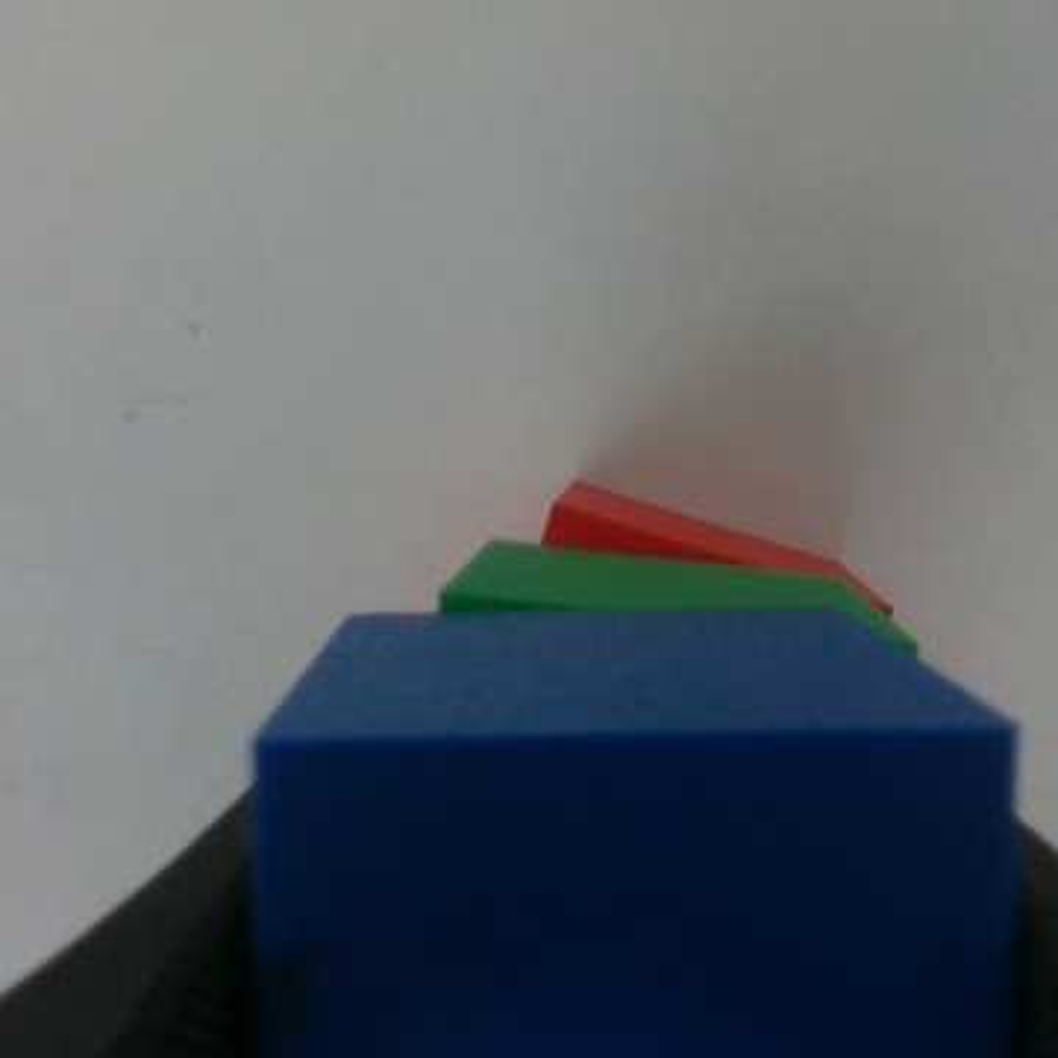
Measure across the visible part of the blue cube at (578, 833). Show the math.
Actual size ≈ 5.5 cm
Edge pixels: (257, 833), (1015, 833)
Size in pixels = 1015 - 257 = 758 px
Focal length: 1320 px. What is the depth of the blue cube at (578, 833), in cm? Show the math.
Depth = focal length * actual size / size in pixels = 1320 * 5.5 / 758 = 9.6 cm
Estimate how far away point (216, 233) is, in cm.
23.0
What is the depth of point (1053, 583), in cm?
22.7
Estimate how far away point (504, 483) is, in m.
0.230
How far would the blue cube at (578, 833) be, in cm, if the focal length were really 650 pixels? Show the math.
Depth = focal length * actual size / size in pixels = 650 * 5.5 / 758 = 4.7 cm
